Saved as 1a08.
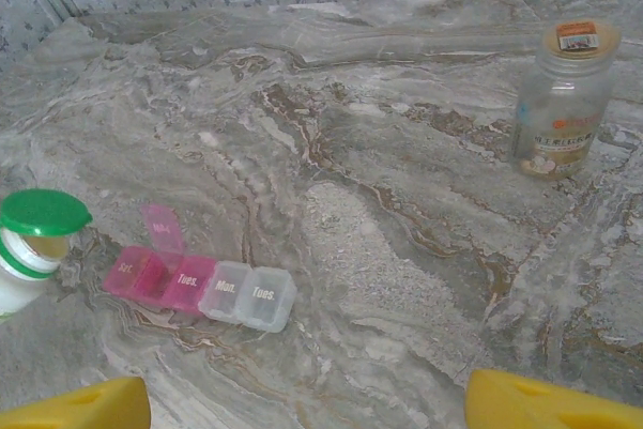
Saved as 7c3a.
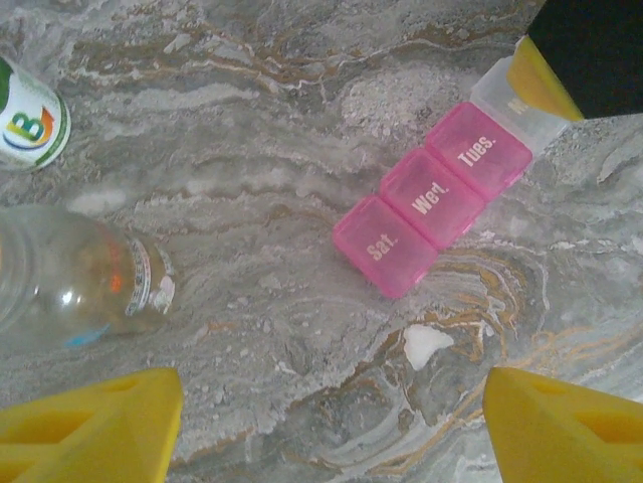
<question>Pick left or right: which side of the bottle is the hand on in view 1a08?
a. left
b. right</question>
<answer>b. right</answer>
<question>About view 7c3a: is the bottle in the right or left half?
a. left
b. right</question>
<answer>a. left</answer>
